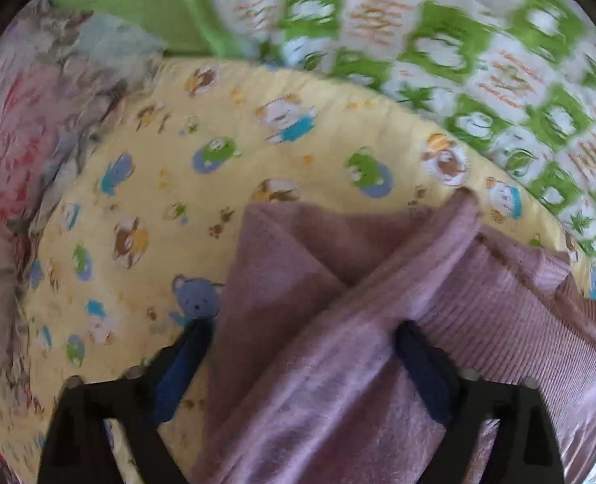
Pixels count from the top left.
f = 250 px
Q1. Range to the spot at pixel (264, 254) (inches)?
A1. The depth is 3.8 in.

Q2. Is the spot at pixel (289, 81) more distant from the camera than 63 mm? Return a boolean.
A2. True

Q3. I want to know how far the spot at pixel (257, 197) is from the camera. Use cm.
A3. Depth: 11.9 cm.

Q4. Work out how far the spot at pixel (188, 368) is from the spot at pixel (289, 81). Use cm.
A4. 16.1 cm or so.

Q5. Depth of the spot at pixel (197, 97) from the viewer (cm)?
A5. Roughly 13.8 cm from the viewpoint.

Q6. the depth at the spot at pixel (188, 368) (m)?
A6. Roughly 0.077 m.

